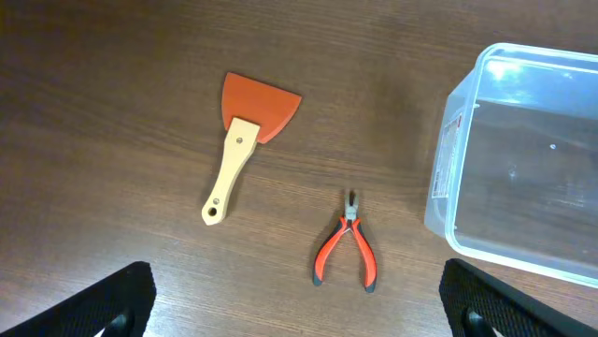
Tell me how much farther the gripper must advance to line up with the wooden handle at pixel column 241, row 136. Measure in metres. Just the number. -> 0.268
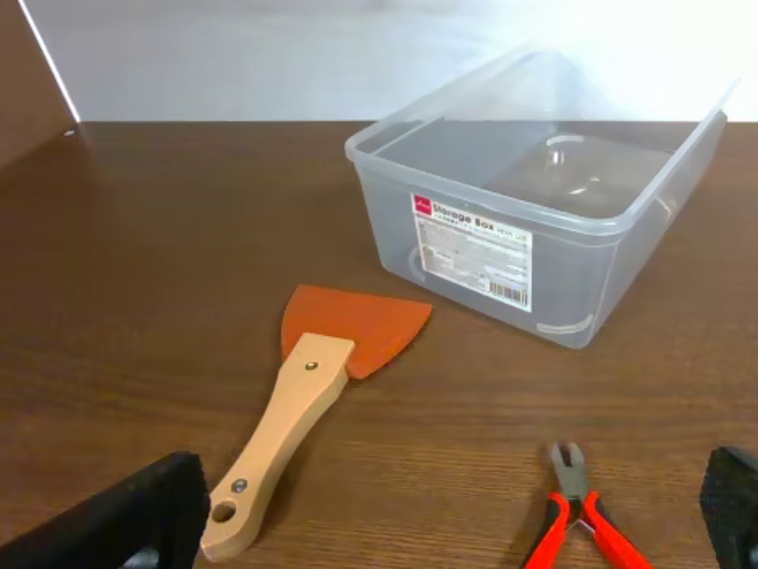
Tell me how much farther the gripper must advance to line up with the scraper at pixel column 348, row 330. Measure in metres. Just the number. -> 0.215
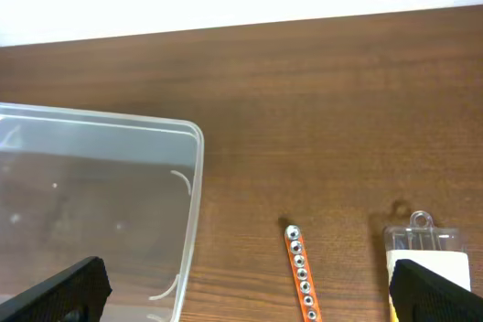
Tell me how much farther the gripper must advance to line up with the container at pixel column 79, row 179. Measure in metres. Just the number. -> 0.288
